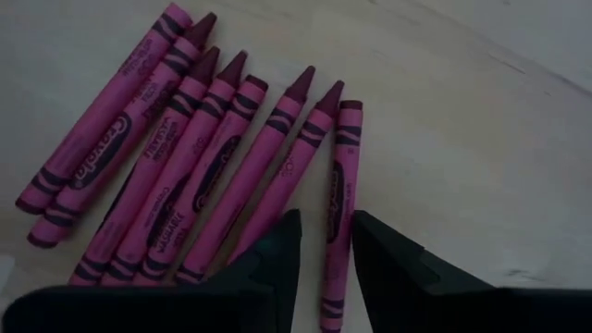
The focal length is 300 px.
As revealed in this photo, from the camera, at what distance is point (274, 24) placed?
0.092 metres

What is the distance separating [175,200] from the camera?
88 millimetres

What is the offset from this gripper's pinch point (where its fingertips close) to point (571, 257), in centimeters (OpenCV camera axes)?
(9.1, 1.5, 0.1)

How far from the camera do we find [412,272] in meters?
0.062

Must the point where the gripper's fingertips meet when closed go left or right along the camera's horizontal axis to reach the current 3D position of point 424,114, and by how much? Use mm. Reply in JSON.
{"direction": "right", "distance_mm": 31}

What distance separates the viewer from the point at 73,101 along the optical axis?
0.088 metres

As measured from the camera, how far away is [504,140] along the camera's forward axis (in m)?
0.104

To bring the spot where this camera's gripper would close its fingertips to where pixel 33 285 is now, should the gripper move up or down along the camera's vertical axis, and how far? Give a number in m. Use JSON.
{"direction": "down", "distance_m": 0.018}

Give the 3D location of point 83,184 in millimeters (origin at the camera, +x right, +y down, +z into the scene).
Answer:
(-61, 5, 84)

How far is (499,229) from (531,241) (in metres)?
0.014

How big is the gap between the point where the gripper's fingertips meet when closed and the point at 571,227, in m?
0.090

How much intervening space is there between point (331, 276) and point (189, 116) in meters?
0.065

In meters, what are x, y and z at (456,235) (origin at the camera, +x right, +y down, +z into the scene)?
(0.055, 0.024, 0.105)

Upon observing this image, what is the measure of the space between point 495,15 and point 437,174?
2.24 inches

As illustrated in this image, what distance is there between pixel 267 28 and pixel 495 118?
0.083 m

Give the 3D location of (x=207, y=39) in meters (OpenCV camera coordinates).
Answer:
(-0.028, -0.039, 0.090)

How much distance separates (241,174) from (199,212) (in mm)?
19

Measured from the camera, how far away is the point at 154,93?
84mm

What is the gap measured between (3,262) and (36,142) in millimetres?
38

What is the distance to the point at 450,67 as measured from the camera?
10.0 centimetres

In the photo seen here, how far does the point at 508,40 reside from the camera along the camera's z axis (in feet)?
0.332

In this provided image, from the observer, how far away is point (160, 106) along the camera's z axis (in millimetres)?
88
